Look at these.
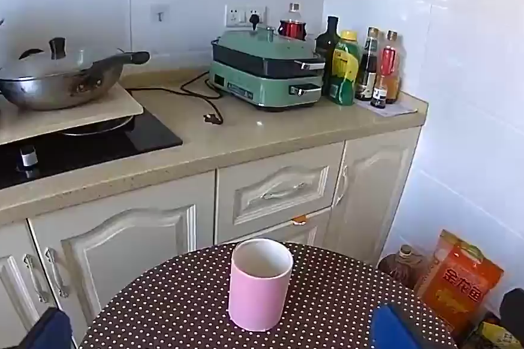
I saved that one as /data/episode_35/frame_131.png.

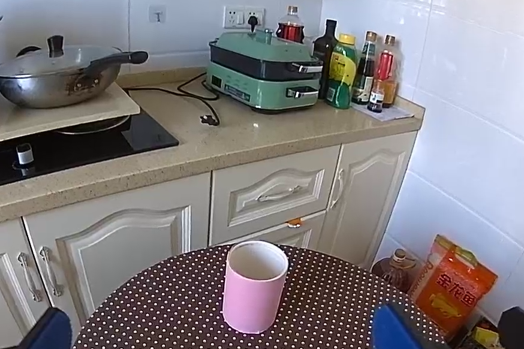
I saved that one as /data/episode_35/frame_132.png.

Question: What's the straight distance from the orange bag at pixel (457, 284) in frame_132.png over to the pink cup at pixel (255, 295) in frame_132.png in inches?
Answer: Measured in 3D, the distance from the orange bag at pixel (457, 284) in frame_132.png to the pink cup at pixel (255, 295) in frame_132.png is 38.6 inches.

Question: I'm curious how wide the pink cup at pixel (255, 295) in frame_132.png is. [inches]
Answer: A gripper closing on the pink cup at pixel (255, 295) in frame_132.png needs an opening of about 3.1 inches.

